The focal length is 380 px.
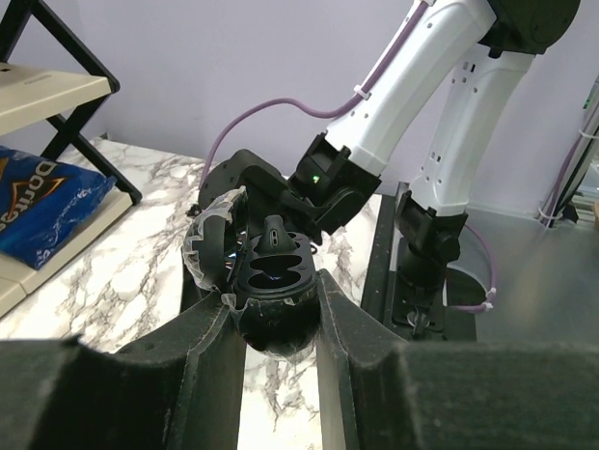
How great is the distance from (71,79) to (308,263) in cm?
57.3

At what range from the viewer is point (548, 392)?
33mm

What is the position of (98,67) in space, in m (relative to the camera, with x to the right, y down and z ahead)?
(-0.305, -0.240, 0.571)

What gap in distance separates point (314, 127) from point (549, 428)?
81.1 cm

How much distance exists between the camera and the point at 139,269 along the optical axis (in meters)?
0.566

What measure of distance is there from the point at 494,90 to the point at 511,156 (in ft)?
1.296

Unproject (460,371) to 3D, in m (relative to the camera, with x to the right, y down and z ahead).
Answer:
(0.014, 0.013, 0.032)

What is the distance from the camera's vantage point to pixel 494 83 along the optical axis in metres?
0.388

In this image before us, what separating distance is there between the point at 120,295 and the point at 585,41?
812 millimetres

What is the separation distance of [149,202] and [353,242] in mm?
389

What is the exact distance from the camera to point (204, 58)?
79.5 centimetres

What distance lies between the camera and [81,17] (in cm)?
82.0

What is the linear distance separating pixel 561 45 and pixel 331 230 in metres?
0.542

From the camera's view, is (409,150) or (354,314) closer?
(354,314)

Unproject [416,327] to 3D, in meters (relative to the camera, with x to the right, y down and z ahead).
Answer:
(0.157, 0.138, 0.505)

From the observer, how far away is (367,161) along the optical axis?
14.84 inches

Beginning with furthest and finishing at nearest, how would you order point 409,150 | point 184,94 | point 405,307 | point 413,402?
point 184,94
point 409,150
point 405,307
point 413,402

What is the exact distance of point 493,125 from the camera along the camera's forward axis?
1.391 feet

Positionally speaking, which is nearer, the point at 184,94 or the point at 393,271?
the point at 393,271

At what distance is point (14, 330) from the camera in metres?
0.460

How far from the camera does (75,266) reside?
0.561 meters

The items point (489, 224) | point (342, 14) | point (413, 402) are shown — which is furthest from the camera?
point (489, 224)

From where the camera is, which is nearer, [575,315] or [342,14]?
[575,315]
